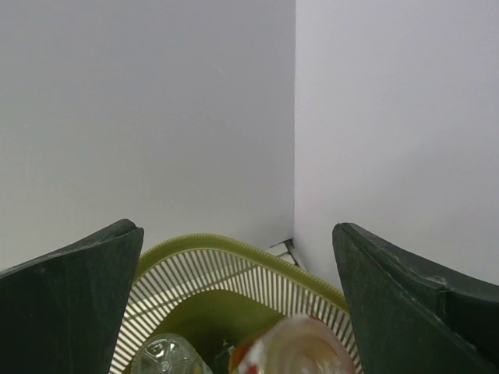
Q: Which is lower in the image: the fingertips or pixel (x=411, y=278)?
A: pixel (x=411, y=278)
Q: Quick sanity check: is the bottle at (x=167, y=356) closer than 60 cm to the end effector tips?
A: yep
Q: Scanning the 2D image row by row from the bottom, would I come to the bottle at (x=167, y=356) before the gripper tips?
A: yep
